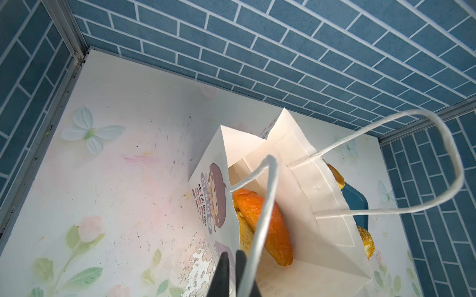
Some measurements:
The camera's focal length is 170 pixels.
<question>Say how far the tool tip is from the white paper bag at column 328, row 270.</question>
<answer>About 19.2 cm</answer>
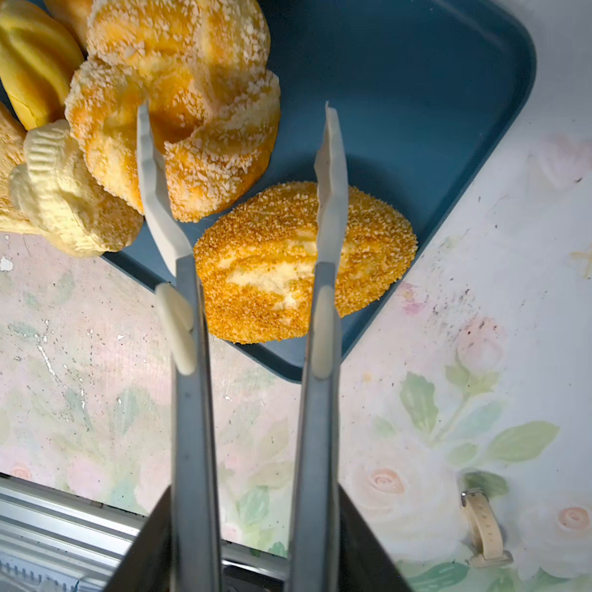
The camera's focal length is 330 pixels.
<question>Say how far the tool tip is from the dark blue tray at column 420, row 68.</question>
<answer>About 26.6 cm</answer>
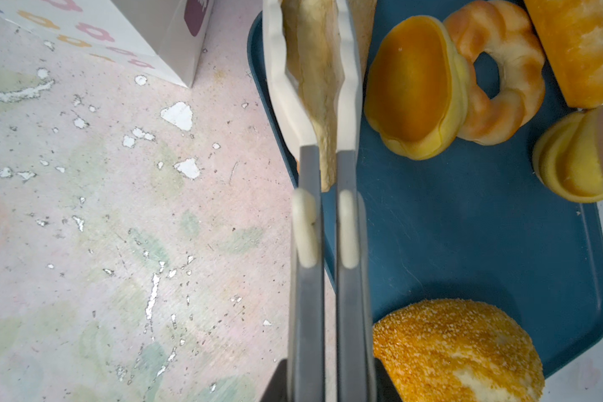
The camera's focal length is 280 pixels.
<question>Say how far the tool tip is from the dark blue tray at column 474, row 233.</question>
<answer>About 21.9 cm</answer>
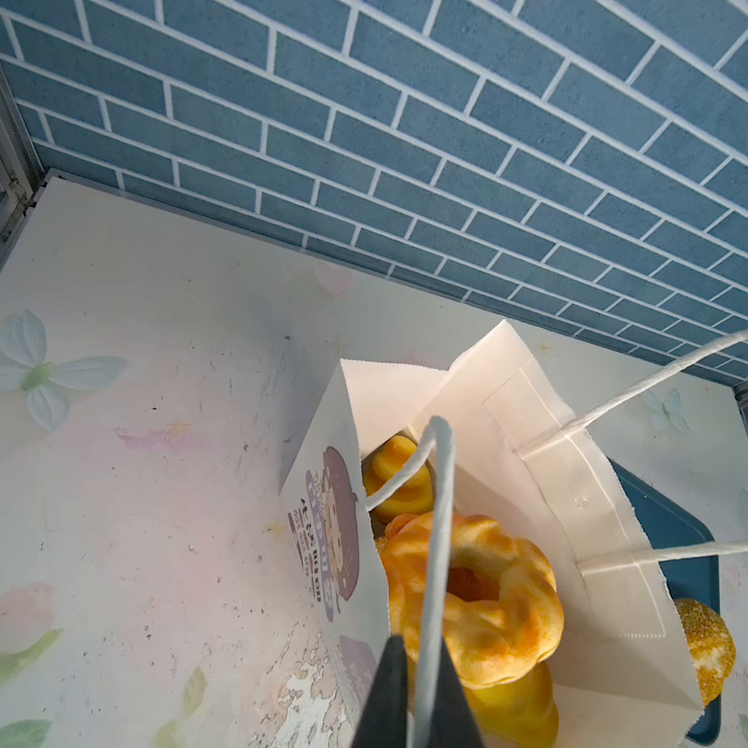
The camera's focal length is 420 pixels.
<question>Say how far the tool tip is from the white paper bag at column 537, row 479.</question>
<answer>About 17.7 cm</answer>
